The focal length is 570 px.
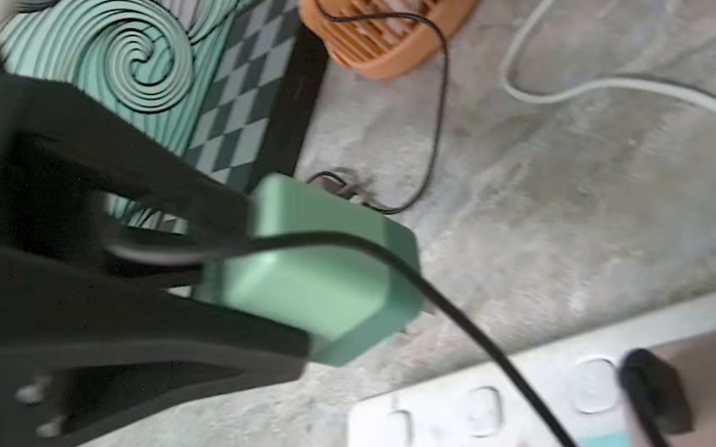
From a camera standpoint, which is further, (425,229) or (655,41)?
(425,229)

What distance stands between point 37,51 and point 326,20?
0.372 meters

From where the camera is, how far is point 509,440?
210 millimetres

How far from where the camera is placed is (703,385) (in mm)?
138

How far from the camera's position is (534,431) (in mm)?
205

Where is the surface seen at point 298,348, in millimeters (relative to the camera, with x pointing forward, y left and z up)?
(147, 16, -30)

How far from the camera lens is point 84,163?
141 mm

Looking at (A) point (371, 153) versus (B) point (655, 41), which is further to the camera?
(A) point (371, 153)

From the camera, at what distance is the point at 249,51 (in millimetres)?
531

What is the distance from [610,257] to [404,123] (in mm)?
176

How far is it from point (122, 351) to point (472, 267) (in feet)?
0.658

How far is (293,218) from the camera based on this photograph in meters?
0.142

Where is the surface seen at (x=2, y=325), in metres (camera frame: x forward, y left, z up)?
(0.110, 0.072, -0.019)

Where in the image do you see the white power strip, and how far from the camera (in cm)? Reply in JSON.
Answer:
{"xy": [448, 424], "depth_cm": 23.0}

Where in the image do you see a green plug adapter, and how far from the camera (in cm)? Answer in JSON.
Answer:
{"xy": [313, 276], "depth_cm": 13.9}

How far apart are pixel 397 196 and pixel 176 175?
221mm

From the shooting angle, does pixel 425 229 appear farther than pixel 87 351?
Yes

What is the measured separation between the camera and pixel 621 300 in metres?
0.231

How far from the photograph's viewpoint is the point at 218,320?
0.137 m
